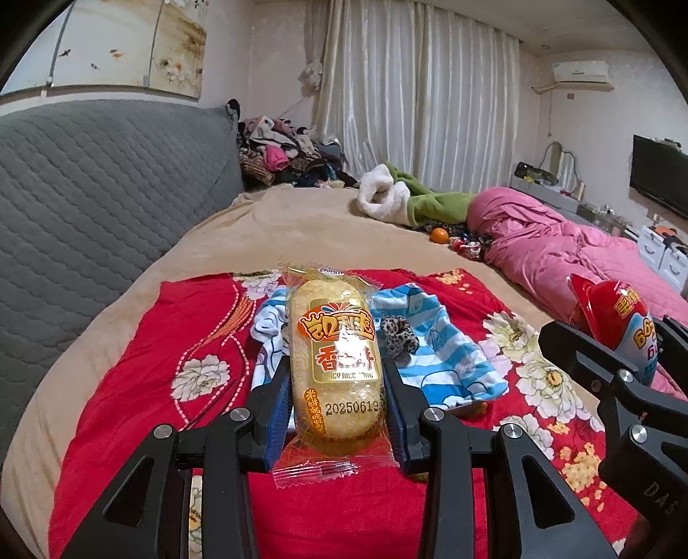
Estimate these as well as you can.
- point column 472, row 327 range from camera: 48.3 centimetres.
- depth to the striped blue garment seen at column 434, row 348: 42.9 centimetres.
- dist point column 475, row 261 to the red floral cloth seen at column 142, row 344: 91.4 centimetres.
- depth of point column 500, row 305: 51.7 centimetres.
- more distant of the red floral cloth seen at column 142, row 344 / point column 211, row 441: The red floral cloth seen at column 142, row 344.
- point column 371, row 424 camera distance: 9.1 centimetres.
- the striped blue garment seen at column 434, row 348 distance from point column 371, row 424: 37.3 centimetres.
